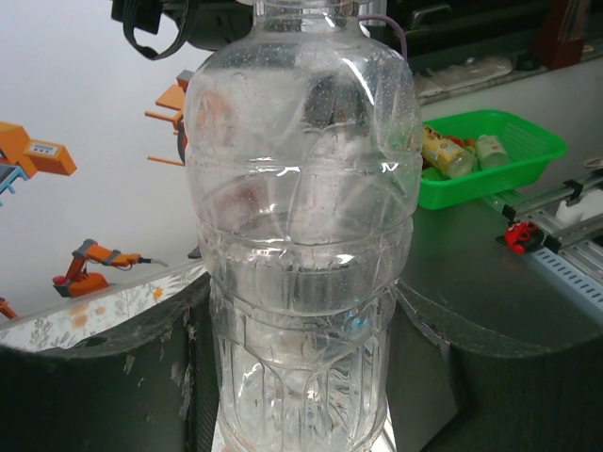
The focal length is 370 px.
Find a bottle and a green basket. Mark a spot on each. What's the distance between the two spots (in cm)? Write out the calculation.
Bottle: at (443, 153), depth ≈ 80.9 cm
Green basket: at (530, 145), depth ≈ 92.0 cm
Offset across the image ≈ 27.0 cm
Depth offset = 92.0 - 80.9 = 11.1 cm
Distance = √(offset across the image² + depth offset²) = √(27.0² + 11.1²) = 29.2 cm
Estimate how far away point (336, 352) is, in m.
0.098
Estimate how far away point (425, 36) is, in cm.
92.1
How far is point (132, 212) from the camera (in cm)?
73.3
